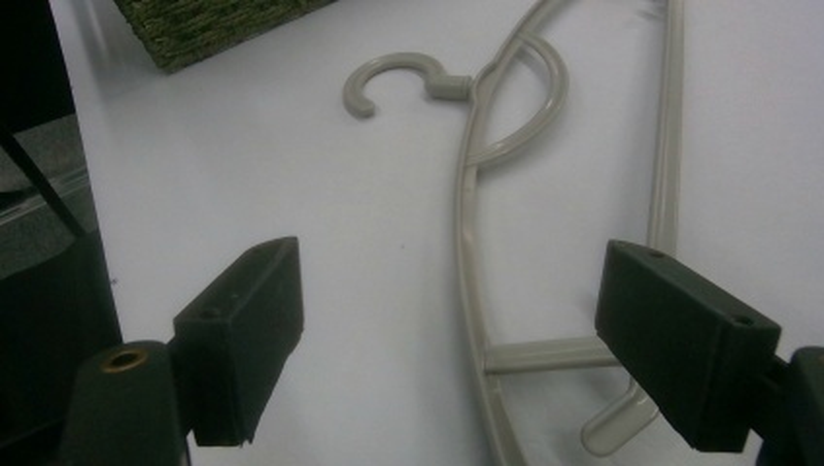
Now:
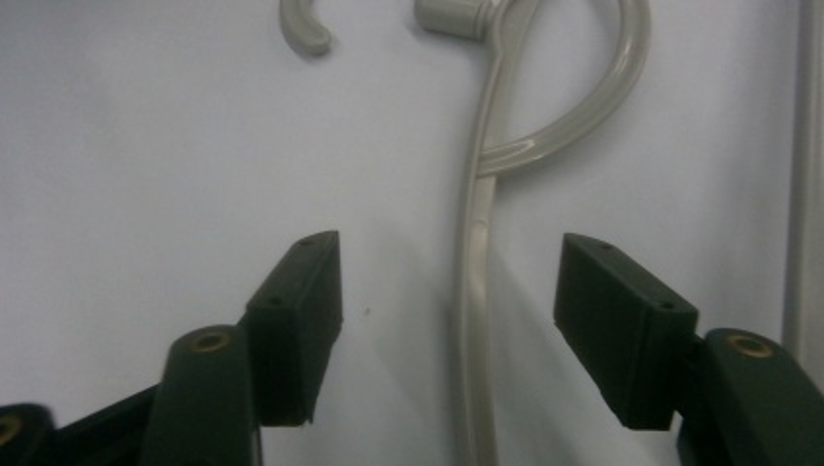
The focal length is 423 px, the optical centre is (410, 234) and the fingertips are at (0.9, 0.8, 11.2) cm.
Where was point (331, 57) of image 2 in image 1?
[374, 117]
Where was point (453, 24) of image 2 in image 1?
[449, 91]
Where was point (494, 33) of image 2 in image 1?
[473, 93]
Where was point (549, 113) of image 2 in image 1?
[511, 131]
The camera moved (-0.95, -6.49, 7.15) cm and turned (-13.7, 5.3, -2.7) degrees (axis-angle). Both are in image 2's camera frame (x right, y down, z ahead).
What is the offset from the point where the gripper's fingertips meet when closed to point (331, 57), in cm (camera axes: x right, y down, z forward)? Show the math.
Match in image 1: (374, 117)
Lens distortion: small
Without the rotation = (374, 117) rotated by (13.7, -5.3, 2.7) degrees = (337, -7)
Parallax in y = -7 - 57 = -64 px
Pixels from centre = -7 - 234 = -241 px
Depth = (focal length * move down - pixels from centre * move ahead) / parallax = (423 * (-6.49) - (-241) * 7.15) / (-64) = (-2745.27 - (-1723.15)) / (-64) = -1022.12 / (-64) = 16.0 cm
Right of the camera = (x - centre x) * depth / focal length = (331 - 410) * 16.0 / 423 = -3.0 cm
Down from the camera = (y - centre y) * depth / focal length = (57 - 234) * 16.0 / 423 = -6.7 cm
Offset = (right, down, depth) - fingertips = (-3.0, -6.7, 16.0) - (0.9, 0.8, 11.2) = (-3.9, -7.5, 4.8) cm
Would closing now pinch that exact spot? no
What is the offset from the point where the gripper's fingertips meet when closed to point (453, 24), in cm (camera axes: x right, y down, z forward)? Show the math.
Match in image 1: (449, 91)
Lens distortion: small
Without the rotation = (449, 91) rotated by (13.7, -5.3, 2.7) degrees = (422, -32)
Parallax in y = -32 - 24 = -56 px
Pixels from centre = -32 - 234 = -266 px
Depth = (focal length * move down - pixels from centre * move ahead) / parallax = (423 * (-6.49) - (-266) * 7.15) / (-56) = (-2745.27 - (-1901.9)) / (-56) = -843.37 / (-56) = 15.1 cm
Right of the camera = (x - centre x) * depth / focal length = (453 - 410) * 15.1 / 423 = 1.5 cm
Down from the camera = (y - centre y) * depth / focal length = (24 - 234) * 15.1 / 423 = -7.5 cm
Offset = (right, down, depth) - fingertips = (1.5, -7.5, 15.1) - (0.9, 0.8, 11.2) = (0.6, -8.3, 3.9) cm
Would closing now pinch that exact spot? no
